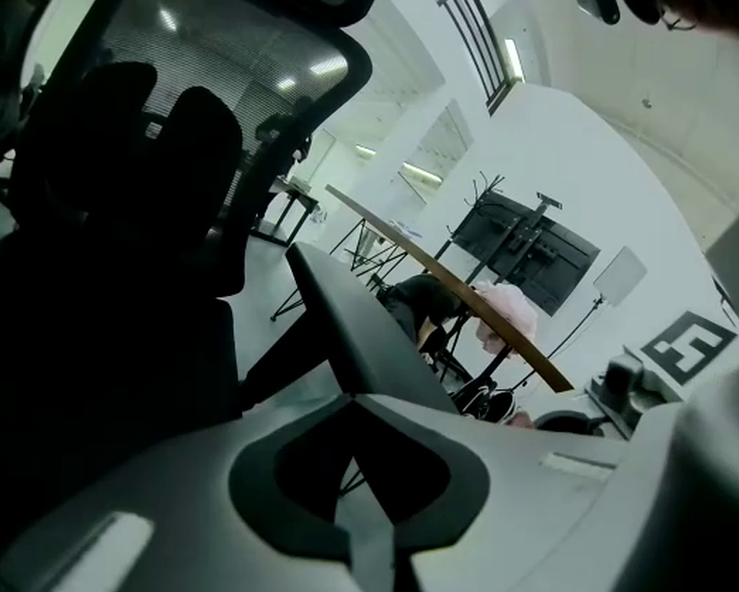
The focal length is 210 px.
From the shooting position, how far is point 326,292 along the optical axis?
0.540 feet

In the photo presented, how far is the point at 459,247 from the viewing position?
6.216 ft

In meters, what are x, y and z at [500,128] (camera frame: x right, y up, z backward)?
(1.652, 2.051, -2.014)

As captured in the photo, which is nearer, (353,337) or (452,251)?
(353,337)

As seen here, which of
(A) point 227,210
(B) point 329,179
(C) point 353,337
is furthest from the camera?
(B) point 329,179

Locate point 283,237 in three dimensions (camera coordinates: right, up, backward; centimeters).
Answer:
(-85.9, 59.6, -200.2)

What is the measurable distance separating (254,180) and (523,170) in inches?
104.26

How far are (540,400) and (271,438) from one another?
2.06 meters

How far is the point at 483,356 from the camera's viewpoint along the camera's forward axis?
1.88m

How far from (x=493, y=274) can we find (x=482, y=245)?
0.26 m

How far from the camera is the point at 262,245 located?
1687mm

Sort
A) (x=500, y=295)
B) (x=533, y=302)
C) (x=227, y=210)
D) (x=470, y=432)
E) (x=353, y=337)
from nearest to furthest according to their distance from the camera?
(x=470, y=432) < (x=353, y=337) < (x=227, y=210) < (x=500, y=295) < (x=533, y=302)

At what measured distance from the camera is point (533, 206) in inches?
68.30

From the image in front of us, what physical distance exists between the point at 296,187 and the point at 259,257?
0.70 metres

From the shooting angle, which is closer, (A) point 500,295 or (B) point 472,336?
(A) point 500,295

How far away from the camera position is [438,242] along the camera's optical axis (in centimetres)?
226.4

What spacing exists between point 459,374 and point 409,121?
100.06 inches

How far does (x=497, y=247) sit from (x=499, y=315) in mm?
1576

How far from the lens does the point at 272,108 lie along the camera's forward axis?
9.82 inches

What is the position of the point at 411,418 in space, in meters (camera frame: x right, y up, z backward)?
(0.018, -0.050, -0.081)

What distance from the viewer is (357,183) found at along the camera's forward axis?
2.02 m

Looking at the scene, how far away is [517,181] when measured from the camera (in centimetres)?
185.1
